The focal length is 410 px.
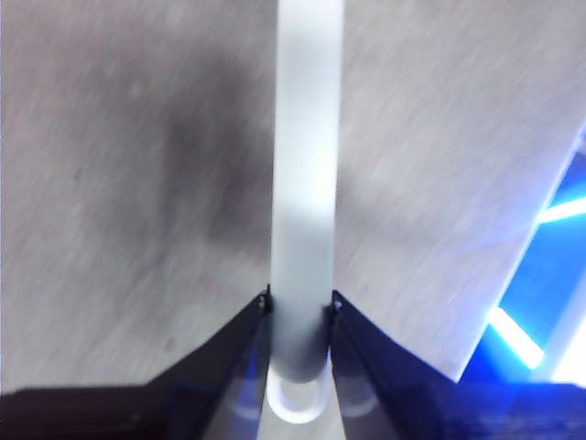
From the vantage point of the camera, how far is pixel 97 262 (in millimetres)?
257

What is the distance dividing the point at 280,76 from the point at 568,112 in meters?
0.182

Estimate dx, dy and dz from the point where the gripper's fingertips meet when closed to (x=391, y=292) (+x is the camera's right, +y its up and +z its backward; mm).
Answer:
(50, -13, -96)

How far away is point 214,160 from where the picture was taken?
0.246m

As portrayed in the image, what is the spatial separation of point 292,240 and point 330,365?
39 millimetres

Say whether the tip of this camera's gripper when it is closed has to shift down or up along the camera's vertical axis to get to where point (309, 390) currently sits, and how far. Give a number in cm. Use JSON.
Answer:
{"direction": "down", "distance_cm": 2.3}

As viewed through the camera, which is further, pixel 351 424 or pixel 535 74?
pixel 535 74

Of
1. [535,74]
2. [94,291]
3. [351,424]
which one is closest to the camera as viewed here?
[351,424]

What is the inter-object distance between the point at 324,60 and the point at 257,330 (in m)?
0.070

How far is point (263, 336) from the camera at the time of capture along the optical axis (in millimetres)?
111

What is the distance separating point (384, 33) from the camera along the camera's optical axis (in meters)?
0.233

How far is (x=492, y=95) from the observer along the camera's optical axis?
0.730ft

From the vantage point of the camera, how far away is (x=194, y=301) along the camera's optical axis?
0.808 feet

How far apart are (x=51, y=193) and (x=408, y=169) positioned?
21.9cm

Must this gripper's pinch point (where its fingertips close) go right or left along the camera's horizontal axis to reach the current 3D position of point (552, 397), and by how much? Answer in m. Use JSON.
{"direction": "right", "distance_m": 0.033}

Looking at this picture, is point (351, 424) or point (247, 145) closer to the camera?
point (351, 424)

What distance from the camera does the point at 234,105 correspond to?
24.5 cm

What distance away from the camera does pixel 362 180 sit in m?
0.233

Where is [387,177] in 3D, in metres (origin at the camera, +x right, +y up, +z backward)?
(0.049, 0.024, -0.230)

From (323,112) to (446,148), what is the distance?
0.140 m

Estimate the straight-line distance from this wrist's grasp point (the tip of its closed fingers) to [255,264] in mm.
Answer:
111

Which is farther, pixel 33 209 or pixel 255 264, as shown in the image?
pixel 33 209

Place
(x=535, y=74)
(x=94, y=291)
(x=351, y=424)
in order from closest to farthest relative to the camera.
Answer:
(x=351, y=424), (x=535, y=74), (x=94, y=291)

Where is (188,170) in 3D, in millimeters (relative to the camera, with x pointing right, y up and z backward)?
(-67, 30, -249)

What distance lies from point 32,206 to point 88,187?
41 millimetres

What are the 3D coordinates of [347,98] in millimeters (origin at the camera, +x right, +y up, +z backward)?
(27, 69, -235)

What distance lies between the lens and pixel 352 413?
0.099 metres
